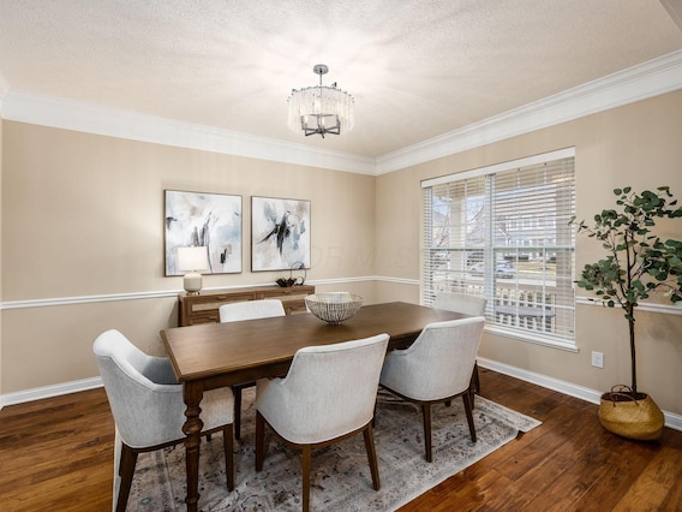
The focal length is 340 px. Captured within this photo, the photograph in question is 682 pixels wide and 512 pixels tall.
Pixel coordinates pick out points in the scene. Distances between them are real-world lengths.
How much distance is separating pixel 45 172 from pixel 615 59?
4.68 metres

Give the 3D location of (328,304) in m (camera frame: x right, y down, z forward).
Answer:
(-0.09, 0.34, 2.36)

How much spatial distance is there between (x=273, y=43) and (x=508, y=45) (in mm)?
1543

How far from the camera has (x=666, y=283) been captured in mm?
2538

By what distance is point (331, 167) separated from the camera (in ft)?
15.6

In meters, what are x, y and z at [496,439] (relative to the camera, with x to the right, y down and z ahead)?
(1.07, 1.27, 2.39)

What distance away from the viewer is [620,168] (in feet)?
9.13

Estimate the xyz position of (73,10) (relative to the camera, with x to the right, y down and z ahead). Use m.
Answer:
(-1.50, -1.37, 1.89)

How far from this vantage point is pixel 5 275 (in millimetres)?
2853

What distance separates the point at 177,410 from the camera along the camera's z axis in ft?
5.53

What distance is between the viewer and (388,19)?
2.00m

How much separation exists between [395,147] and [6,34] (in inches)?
147

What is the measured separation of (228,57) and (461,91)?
1906mm

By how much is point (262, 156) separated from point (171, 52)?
1.88 meters

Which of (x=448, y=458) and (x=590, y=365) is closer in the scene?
(x=448, y=458)

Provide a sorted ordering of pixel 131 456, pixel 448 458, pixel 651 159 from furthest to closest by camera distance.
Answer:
1. pixel 651 159
2. pixel 448 458
3. pixel 131 456

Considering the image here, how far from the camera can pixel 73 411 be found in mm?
2761

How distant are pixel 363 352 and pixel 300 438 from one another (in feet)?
1.72

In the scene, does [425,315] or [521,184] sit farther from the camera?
[521,184]

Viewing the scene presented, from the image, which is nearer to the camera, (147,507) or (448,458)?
(147,507)

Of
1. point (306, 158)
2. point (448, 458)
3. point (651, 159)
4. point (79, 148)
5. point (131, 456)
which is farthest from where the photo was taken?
point (306, 158)

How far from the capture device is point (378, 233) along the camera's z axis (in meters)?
5.16

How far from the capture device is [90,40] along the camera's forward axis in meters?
2.17
